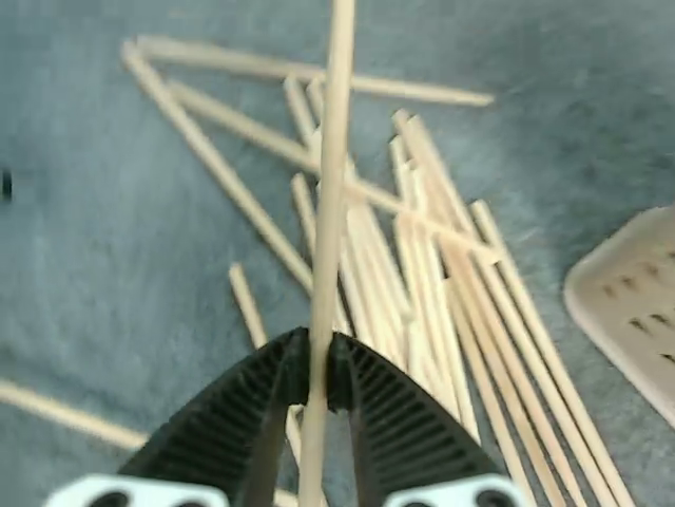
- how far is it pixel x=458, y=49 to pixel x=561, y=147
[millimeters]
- approx. 74 millimeters
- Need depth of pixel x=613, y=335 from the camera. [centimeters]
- approx. 19.1 centimeters
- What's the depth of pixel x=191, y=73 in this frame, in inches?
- approx. 10.1 inches
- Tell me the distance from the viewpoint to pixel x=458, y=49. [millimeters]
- approx. 249 millimeters
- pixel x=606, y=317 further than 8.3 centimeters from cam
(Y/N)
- Y
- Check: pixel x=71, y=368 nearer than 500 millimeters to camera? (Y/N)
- Y
